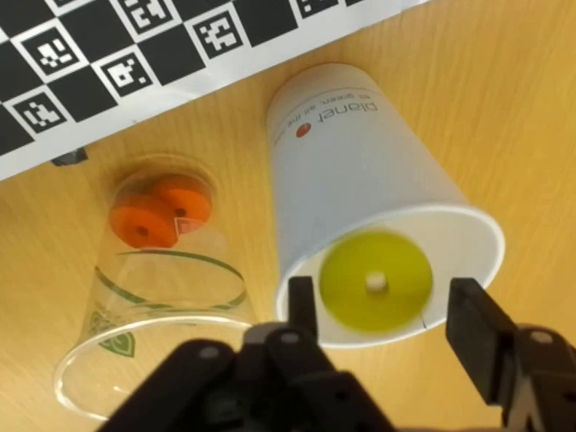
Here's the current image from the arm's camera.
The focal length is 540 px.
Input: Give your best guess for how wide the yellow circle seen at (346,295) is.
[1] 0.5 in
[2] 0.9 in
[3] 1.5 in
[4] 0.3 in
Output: 3
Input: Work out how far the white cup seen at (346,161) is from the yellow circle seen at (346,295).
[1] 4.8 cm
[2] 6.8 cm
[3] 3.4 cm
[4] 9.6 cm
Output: 1
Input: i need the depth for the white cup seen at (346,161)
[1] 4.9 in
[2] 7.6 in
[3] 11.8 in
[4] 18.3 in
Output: 2
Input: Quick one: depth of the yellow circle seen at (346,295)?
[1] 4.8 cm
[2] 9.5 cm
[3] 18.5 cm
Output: 3
